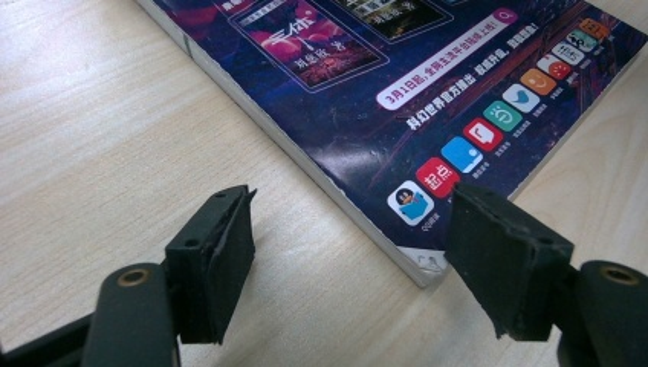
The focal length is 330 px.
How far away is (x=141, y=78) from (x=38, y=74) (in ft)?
0.135

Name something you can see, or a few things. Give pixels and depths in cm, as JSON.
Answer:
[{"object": "book", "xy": [367, 98], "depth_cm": 13.2}]

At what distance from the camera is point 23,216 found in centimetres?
11.0

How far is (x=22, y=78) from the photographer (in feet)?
0.446

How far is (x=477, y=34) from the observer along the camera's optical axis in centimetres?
15.7

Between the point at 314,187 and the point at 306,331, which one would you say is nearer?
the point at 306,331

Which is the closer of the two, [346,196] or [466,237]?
[466,237]

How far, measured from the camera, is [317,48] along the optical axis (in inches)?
5.67

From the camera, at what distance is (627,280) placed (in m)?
0.059

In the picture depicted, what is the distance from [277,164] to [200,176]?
2.8 cm

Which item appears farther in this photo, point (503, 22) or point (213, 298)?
point (503, 22)

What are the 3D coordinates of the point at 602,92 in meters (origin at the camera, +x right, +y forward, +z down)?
(0.123, 0.145, -0.040)

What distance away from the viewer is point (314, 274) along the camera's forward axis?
0.358ft

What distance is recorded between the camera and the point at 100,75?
14.0cm

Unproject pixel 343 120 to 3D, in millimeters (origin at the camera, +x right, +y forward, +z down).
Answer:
(7, 126, -24)

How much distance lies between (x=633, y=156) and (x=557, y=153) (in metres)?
0.035

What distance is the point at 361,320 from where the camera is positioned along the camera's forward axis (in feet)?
0.340

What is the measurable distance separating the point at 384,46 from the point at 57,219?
0.469ft
